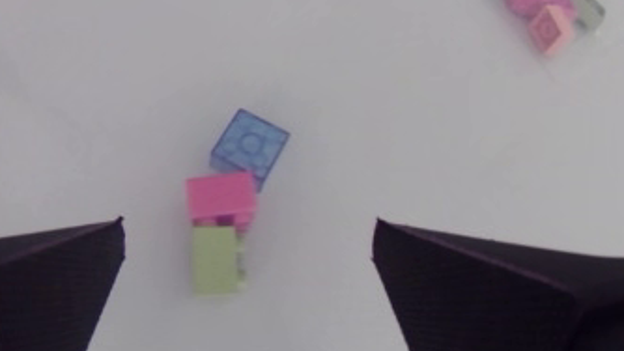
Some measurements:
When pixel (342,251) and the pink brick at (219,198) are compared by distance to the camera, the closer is the pink brick at (219,198).
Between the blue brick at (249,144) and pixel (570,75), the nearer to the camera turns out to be the blue brick at (249,144).
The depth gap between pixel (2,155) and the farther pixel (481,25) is 115 mm.
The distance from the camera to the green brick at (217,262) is 183 mm.
